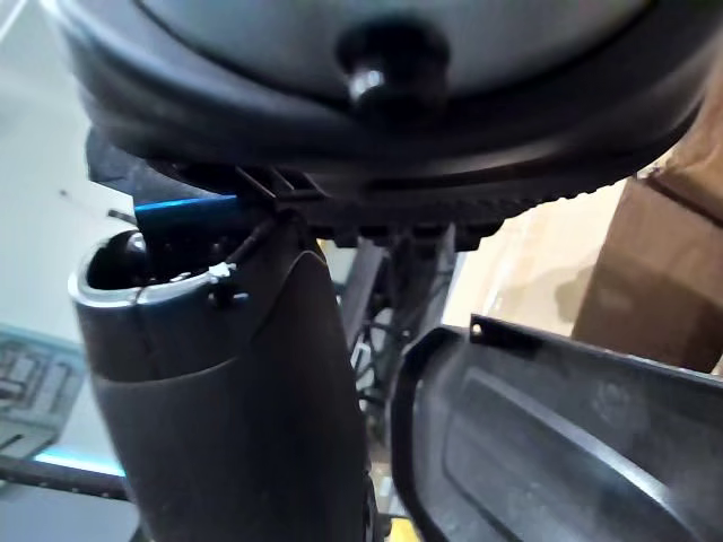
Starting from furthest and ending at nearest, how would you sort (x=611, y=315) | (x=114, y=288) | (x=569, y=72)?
(x=611, y=315) > (x=114, y=288) > (x=569, y=72)

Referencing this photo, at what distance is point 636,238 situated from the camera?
0.191 metres

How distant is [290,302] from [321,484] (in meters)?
0.040

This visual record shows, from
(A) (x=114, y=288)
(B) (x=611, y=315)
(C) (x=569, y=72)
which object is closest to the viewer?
(C) (x=569, y=72)

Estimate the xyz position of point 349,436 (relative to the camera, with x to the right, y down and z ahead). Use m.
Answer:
(-0.004, 0.038, 0.081)

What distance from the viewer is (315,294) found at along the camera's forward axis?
0.077 metres

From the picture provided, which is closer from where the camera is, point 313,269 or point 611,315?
point 313,269

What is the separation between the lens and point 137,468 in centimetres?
6.7

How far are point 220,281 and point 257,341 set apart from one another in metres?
0.013

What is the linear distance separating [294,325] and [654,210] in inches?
8.49

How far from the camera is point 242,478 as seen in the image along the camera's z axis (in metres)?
0.065

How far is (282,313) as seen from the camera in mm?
67

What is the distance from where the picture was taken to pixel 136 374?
0.062 m

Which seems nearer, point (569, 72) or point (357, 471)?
point (569, 72)

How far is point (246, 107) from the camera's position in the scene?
0.051 meters

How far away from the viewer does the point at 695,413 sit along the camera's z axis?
0.079 m

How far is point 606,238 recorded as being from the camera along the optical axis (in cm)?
19.1

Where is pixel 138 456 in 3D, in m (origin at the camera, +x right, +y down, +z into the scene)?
(-0.044, 0.035, 0.065)

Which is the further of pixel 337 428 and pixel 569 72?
pixel 337 428

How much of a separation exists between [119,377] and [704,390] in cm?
12.6

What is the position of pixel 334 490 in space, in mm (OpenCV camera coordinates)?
(-7, 48, 77)

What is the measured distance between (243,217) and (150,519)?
65 millimetres

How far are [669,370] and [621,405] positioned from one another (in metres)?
0.015
